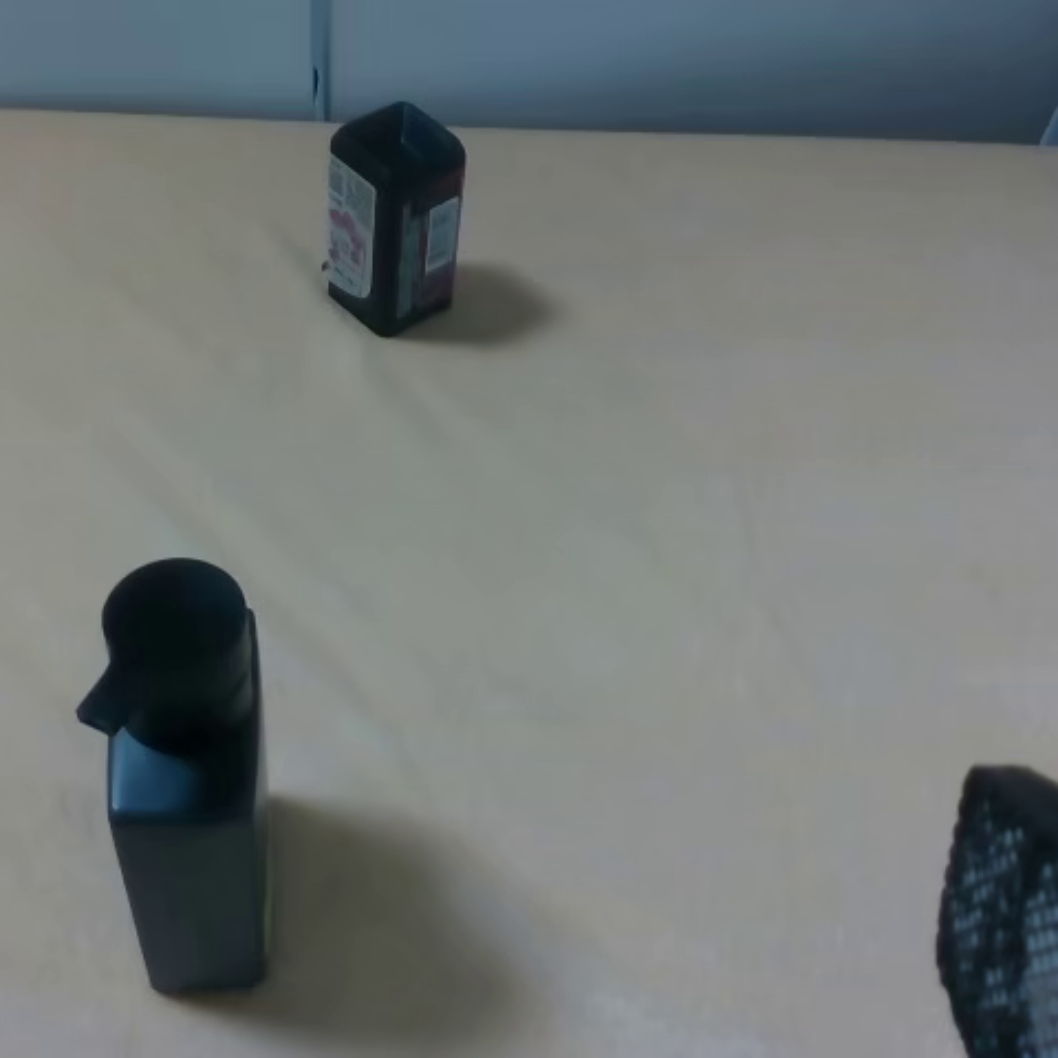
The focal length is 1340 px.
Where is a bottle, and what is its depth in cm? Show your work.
Pixel: (175, 699)
Opposite edges: (110, 780), (264, 772)
Size in the image = sqrt((264 - 110)^2 + (780 - 772)^2) = 154 px
Actual size ≈ 3.7 cm
Depth = focal length * actual size / size in the image = 1340 * 3.7 / 154 = 32.2 cm
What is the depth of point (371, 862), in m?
0.411
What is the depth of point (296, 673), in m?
0.454
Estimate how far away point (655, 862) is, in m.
0.416
